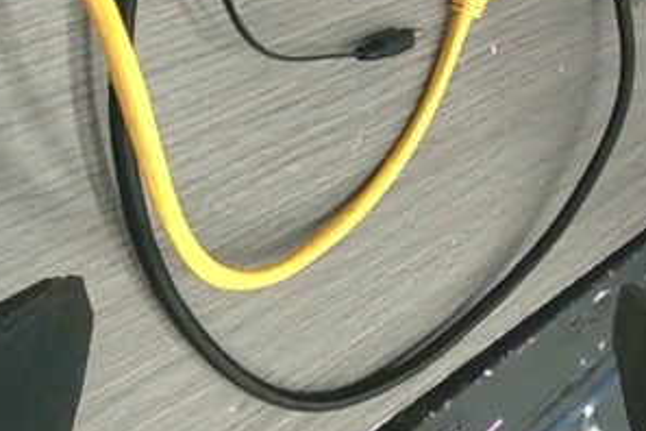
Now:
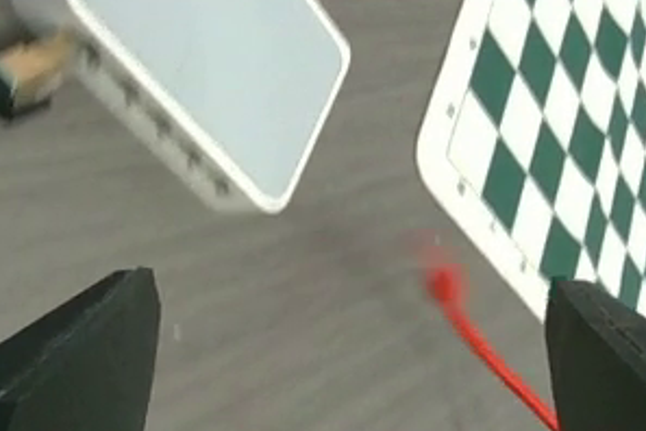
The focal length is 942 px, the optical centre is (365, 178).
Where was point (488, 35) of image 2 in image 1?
out of view
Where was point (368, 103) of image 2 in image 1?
out of view
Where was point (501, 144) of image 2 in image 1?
out of view
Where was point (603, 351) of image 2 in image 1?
on the gripper
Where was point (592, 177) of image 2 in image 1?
out of view
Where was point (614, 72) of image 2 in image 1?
out of view
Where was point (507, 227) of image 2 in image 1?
out of view
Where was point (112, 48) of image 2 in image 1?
out of view
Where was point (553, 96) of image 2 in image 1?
out of view
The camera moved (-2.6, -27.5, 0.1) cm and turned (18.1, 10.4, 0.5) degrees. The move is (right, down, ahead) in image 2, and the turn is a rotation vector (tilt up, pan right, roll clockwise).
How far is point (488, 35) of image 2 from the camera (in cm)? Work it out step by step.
Match in image 1: out of view, so can't triangulate
Depth ≈ 44.8 cm
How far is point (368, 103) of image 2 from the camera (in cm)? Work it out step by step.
Match in image 1: out of view, so can't triangulate
Depth ≈ 36.8 cm
